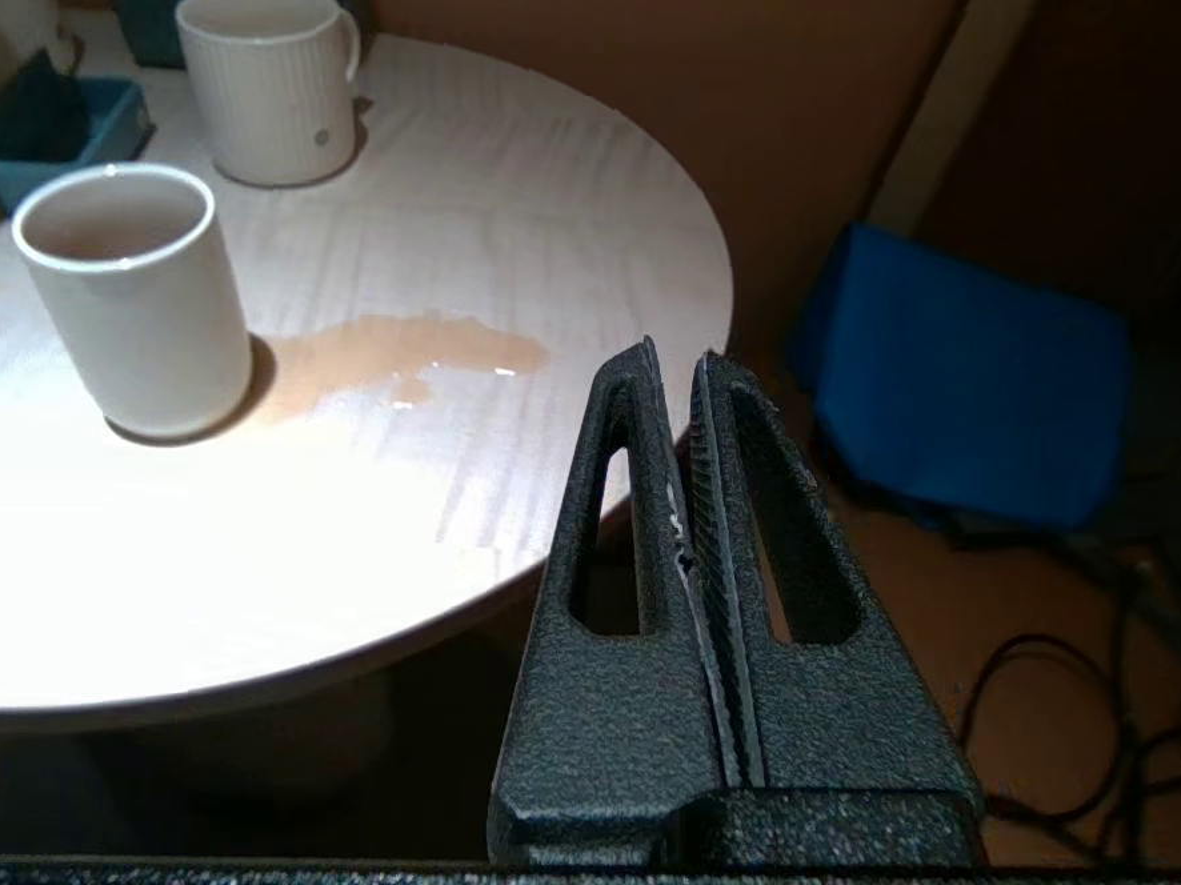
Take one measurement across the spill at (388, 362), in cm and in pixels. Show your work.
Actual size: about 13.5 cm
Edges: (274, 374), (544, 346)
Size in the image = sqrt((544 - 274)^2 + (374 - 346)^2) = 271 px
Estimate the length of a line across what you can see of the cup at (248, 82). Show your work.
Actual size: about 9.1 cm
Edges: (192, 82), (351, 82)
Size in the image = 351 - 192 = 159 px
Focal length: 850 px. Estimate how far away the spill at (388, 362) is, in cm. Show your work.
Distance from the camera = focal length * actual size / size in the image = 850 * 13.5 / 271 = 42.3 cm
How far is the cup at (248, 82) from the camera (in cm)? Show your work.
Distance from the camera = focal length * actual size / size in the image = 850 * 9.1 / 159 = 48.6 cm
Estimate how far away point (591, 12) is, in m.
0.725
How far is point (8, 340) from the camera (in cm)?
42.1
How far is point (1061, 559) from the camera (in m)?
0.735
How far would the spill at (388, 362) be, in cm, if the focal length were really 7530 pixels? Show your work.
Distance from the camera = focal length * actual size / size in the image = 7530 * 13.5 / 271 = 375.1 cm
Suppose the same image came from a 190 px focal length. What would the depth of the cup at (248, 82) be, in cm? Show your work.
Distance from the camera = focal length * actual size / size in the image = 190 * 9.1 / 159 = 10.9 cm
